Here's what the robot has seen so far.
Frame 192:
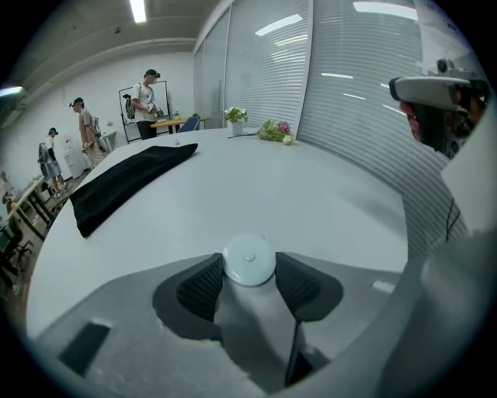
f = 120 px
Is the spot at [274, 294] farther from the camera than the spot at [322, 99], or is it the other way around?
the spot at [322, 99]
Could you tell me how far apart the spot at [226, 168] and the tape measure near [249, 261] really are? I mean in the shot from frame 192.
20.9 cm
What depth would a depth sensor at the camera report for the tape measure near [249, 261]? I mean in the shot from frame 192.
11.1 cm
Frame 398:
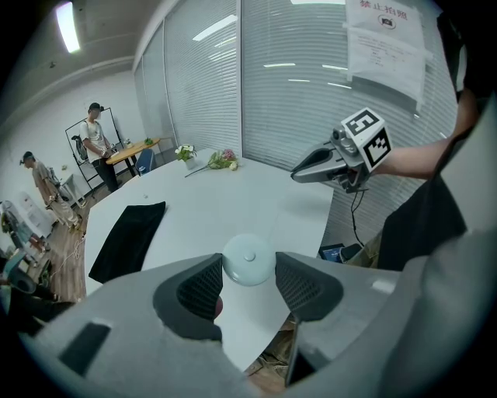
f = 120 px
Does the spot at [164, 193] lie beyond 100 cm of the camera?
nope
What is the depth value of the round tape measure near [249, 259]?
11.0 cm
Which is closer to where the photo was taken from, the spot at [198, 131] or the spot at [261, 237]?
the spot at [261, 237]
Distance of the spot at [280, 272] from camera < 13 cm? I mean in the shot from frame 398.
yep
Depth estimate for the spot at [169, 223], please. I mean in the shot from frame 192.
13.6 cm
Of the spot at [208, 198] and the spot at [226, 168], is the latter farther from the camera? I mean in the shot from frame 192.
yep
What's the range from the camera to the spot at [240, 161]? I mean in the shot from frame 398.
72.7 cm
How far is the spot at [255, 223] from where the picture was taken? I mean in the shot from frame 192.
14.8 cm
